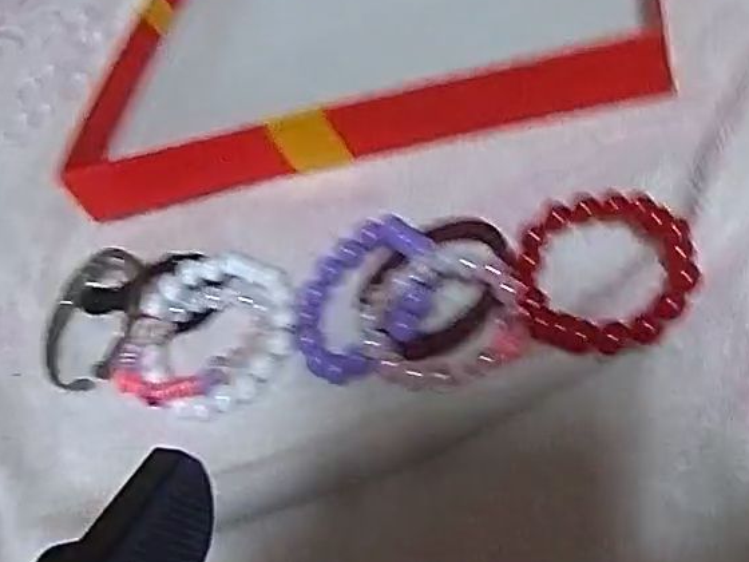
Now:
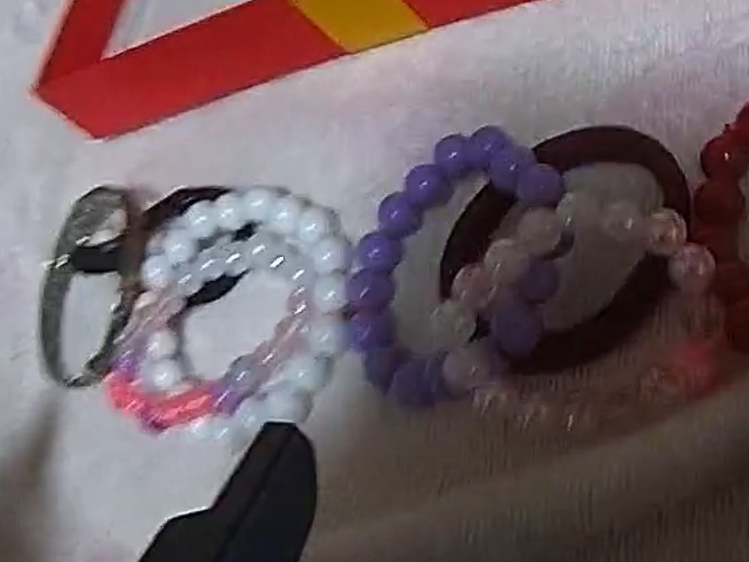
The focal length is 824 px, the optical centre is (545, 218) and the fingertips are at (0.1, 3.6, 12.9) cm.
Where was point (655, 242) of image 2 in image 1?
[488, 280]
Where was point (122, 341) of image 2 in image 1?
[125, 351]
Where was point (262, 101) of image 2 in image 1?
[235, 199]
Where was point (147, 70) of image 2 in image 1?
[146, 172]
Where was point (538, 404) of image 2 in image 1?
[412, 374]
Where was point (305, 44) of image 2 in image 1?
[271, 164]
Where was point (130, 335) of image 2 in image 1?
[132, 346]
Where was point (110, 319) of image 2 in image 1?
[113, 338]
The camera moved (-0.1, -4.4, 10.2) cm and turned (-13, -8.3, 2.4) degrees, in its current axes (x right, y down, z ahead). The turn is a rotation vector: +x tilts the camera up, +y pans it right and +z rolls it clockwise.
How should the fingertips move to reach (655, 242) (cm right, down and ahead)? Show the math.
Same point in image 1: (488, 280)
Lens distortion: small
With the camera's turn undone = (488, 280) rotated by (13, 8.3, -2.4) degrees = (607, 91)
Disparity in y = 91 - 242 = -151 px
Pixels from centre = 91 - 218 = -127 px
Depth = (focal length * move down - pixels from centre * move ahead) / disparity = (824 * (-4.4) - (-127) * 10.2) / (-151) = (-3625.6 - (-1295.4)) / (-151) = -2330.2 / (-151) = 15.4 cm
Right of the camera = (x - centre x) * depth / focal length = (655 - 545) * 15.4 / 824 = 2.1 cm
Down from the camera = (y - centre y) * depth / focal length = (242 - 218) * 15.4 / 824 = 0.4 cm
Offset = (right, down, depth) - fingertips = (2.1, 0.4, 15.4) - (0.1, 3.6, 12.9) = (2.0, -3.2, 2.5) cm
If I closed now, would that point be between the fingertips? no
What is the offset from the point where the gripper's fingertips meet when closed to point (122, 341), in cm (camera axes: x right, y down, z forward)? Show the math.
Same point in image 1: (125, 351)
Lens distortion: large, but it mostly cancels out here
With the camera's turn undone = (125, 351) rotated by (13, 8.3, -2.4) degrees = (272, 174)
Disparity in y = 174 - 341 = -167 px
Pixels from centre = 174 - 218 = -44 px
Depth = (focal length * move down - pixels from centre * move ahead) / disparity = (824 * (-4.4) - (-44) * 10.2) / (-167) = (-3625.6 - (-448.8)) / (-167) = -3176.8 / (-167) = 19.0 cm
Right of the camera ≈ -10.9 cm
Down from the camera ≈ 3.2 cm
Offset = (right, down, depth) - fingertips = (-10.9, 3.2, 19.0) - (0.1, 3.6, 12.9) = (-11.0, -0.4, 6.1) cm
If I closed now, would that point be between the fingertips? no
